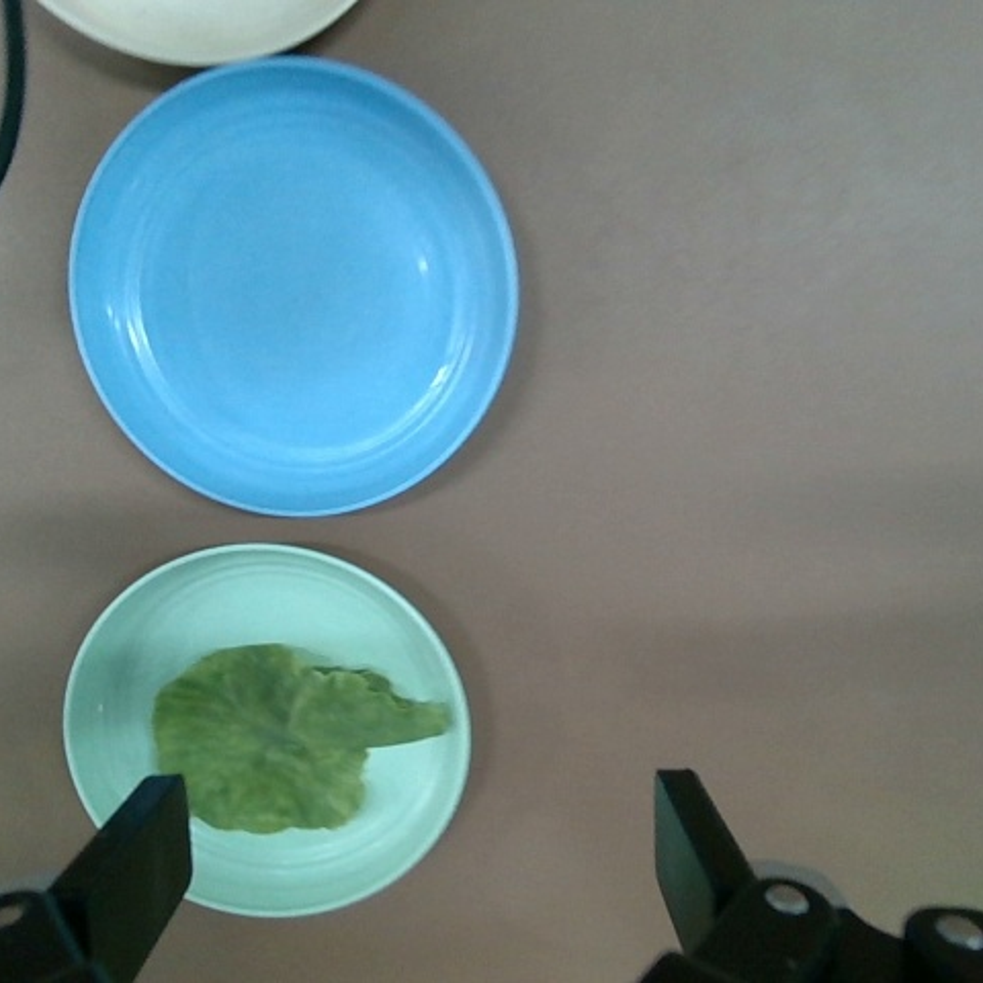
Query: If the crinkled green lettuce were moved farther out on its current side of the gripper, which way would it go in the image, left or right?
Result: left
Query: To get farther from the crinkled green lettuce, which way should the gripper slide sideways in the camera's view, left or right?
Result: right
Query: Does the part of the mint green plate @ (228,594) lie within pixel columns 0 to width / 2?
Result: yes
